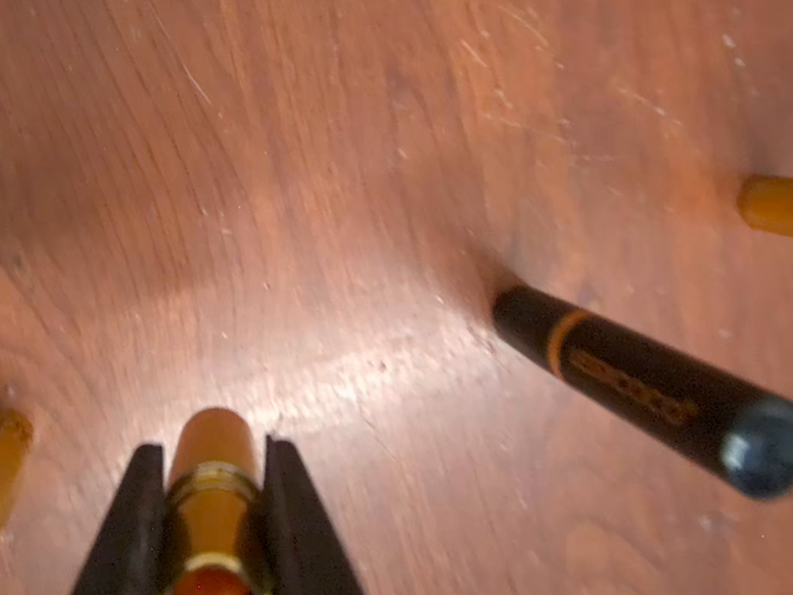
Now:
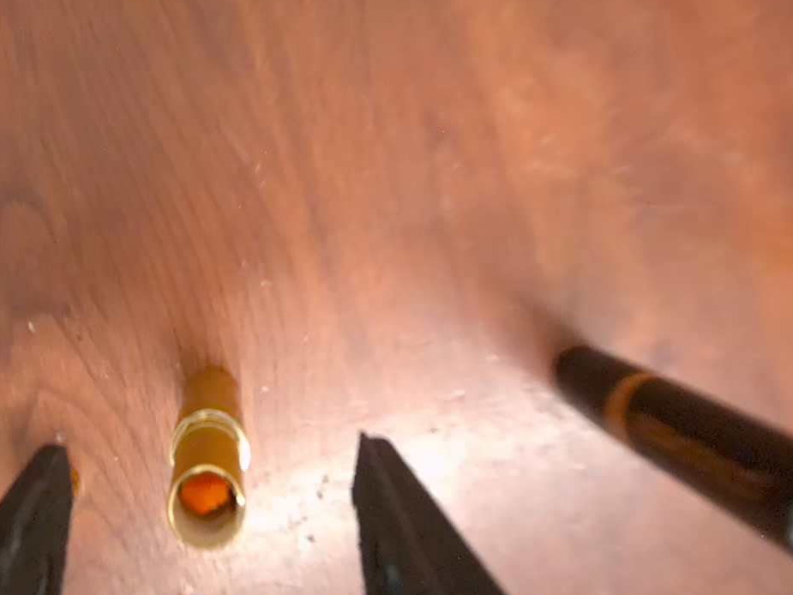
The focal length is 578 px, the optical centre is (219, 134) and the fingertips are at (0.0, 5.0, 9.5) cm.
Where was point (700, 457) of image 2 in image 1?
[627, 387]
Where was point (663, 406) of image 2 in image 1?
[598, 343]
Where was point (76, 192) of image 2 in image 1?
[27, 137]
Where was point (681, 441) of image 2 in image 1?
[610, 374]
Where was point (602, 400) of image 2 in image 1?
[543, 337]
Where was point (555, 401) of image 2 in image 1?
[492, 337]
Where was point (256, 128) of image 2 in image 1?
[220, 72]
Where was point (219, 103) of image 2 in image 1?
[182, 45]
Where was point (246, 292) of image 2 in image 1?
[207, 241]
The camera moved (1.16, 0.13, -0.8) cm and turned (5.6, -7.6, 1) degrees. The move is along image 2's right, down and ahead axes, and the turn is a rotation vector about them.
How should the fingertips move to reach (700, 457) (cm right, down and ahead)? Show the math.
Same point in image 1: (627, 387)
Lens distortion: small
Without the rotation = (627, 387) rotated by (-5.6, 7.6, -1) degrees = (788, 484)
Shift in x = 788 - 700 = 88 px
Pixels from centre = 788 - 219 = 569 px
Depth = (focal length × move right - pixels from centre × move ahead) / shift = (578 × 1.16 - 569 × (-0.8)) / 88 = (670.48 - (-455.2)) / 88 = 1125.68 / 88 = 12.8 cm
Right of the camera ≈ 10.7 cm
Down from the camera ≈ 6.7 cm
From the fingertips = (right, down, depth) - fingertips = (10.7, 6.7, 12.8) - (0.0, 5.0, 9.5) = (10.7, 1.7, 3.3) cm
Between the fingers? no
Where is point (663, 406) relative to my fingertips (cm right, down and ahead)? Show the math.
Same point in image 1: (598, 343)
Lens distortion: small
Without the rotation = (598, 343) rotated by (-5.6, 7.6, -1) degrees = (745, 428)
Shift in x = 745 - 663 = 82 px
Pixels from centre = 745 - 219 = 526 px
Depth = (focal length × move right - pixels from centre × move ahead) / shift = (578 × 1.16 - 526 × (-0.8)) / 82 = (670.48 - (-420.8)) / 82 = 1091.28 / 82 = 13.3 cm
Right of the camera ≈ 10.3 cm
Down from the camera ≈ 5.9 cm
From the fingertips = (right, down, depth) - fingertips = (10.3, 5.9, 13.3) - (0.0, 5.0, 9.5) = (10.3, 0.9, 3.8) cm
Between the fingers? no
